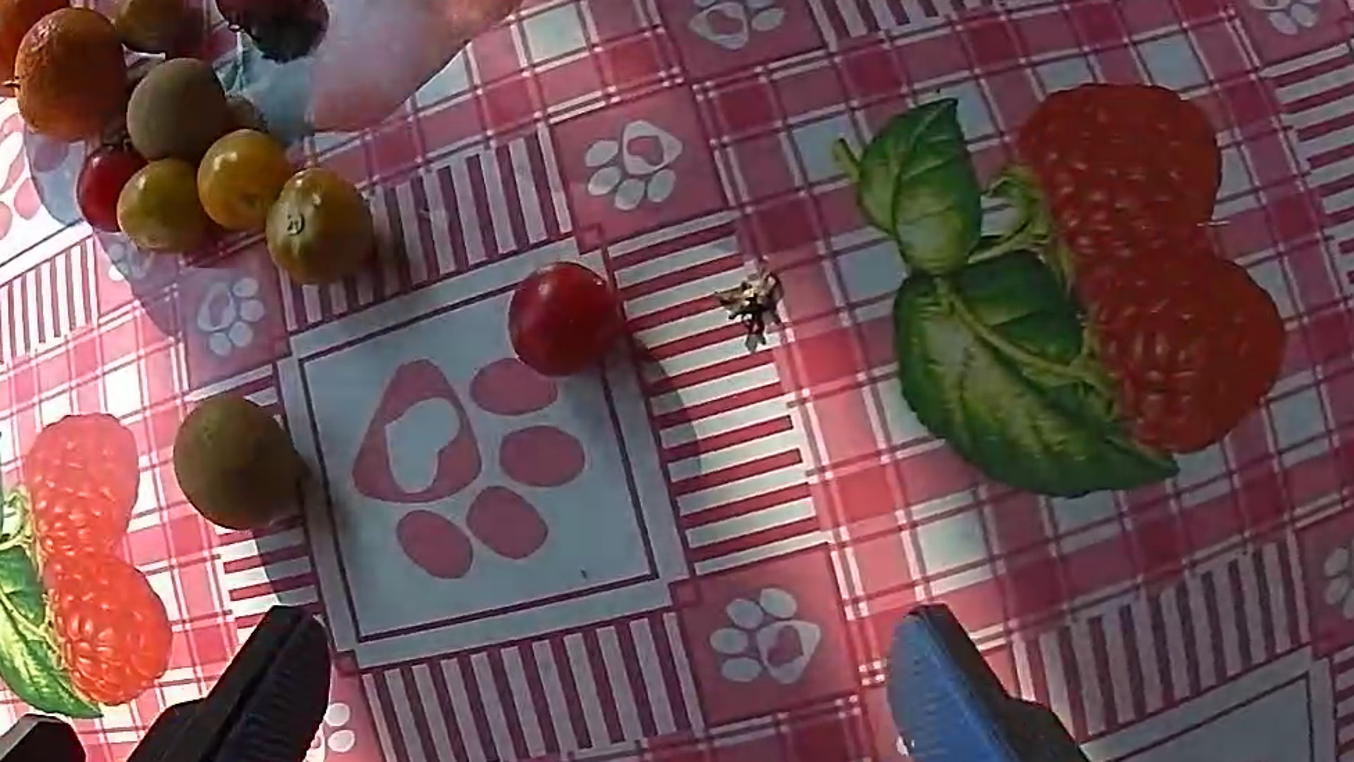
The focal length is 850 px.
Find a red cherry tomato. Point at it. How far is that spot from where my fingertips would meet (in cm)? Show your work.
Where the fingertips would meet: pixel (612, 629), depth ~ 12.9 cm
Red cherry tomato: pixel (568, 314), depth ~ 14.6 cm
Ahead = object depth - fingertip depth = 14.6 - 12.9 = 1.7 cm
Right of the fingertips ~ -0.7 cm
Down from the fingertips ~ -5.0 cm
Straight-line distance = sqrt(ahead**2 + right**2 + down**2) = sqrt(1.7**2 + (-0.7)**2 + (-5.0)**2) = 5.3 cm
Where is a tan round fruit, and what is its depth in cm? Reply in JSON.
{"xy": [236, 464], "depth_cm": 15.3}
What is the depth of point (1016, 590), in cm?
13.9
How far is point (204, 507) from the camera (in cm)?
15.6
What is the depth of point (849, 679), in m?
0.143
